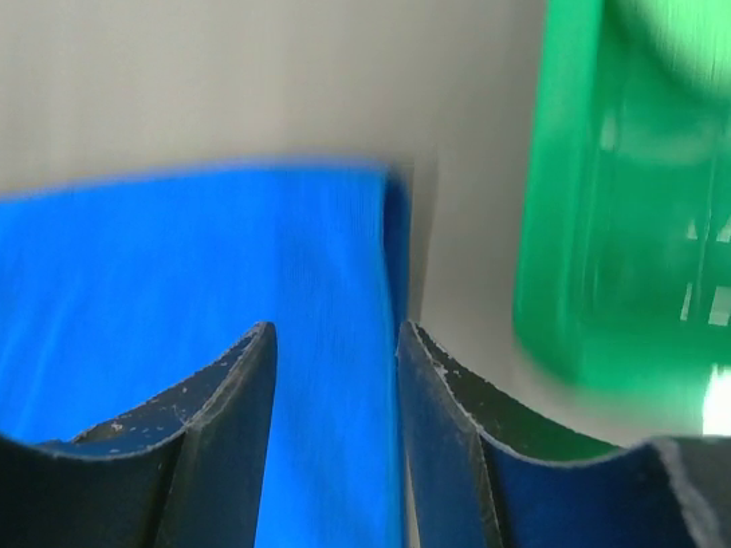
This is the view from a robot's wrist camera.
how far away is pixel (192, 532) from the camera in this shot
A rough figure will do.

7 cm.

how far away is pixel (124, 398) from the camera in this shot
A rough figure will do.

23 cm.

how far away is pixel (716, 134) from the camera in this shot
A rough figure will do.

16 cm.

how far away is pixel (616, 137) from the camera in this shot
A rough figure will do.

16 cm.

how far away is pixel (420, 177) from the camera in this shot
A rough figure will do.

19 cm.

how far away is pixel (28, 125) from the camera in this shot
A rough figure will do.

26 cm.

